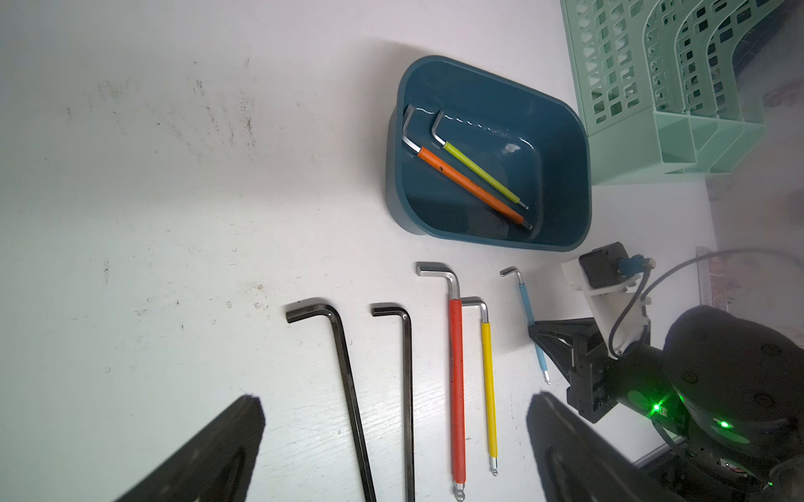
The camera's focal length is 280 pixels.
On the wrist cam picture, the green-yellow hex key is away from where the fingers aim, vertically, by 39 mm up.
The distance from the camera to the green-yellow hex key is 329 mm.
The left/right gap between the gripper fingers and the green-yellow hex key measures 60 mm right.
